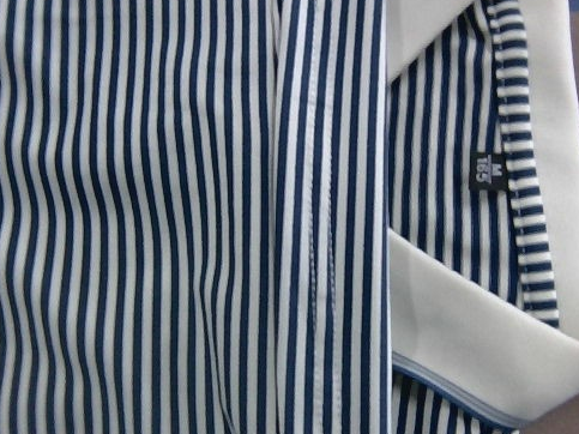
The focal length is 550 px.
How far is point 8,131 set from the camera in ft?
0.652

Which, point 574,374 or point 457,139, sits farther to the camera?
point 457,139

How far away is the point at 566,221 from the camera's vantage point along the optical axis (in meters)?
0.191

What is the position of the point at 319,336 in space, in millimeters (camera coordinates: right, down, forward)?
(10, 39, 179)

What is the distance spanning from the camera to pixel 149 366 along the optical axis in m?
0.186

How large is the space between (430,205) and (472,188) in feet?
0.051

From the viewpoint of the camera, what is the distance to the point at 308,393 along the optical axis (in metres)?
0.177

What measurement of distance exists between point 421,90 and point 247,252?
87 mm

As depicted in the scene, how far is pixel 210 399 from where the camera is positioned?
18.8cm

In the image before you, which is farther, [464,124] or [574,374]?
[464,124]

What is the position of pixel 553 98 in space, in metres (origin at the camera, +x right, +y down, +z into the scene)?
(0.093, -0.042, 0.196)

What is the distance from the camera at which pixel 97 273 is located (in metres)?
0.191

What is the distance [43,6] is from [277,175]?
0.108 m

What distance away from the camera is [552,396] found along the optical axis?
0.588 ft

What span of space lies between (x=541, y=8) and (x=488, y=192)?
0.068 m

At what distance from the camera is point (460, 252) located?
192 millimetres

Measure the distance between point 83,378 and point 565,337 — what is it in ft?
0.528

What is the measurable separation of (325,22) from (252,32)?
0.088ft

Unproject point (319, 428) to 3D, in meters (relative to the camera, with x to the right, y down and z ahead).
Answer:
(0.010, 0.068, 0.176)

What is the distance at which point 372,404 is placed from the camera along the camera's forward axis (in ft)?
0.579
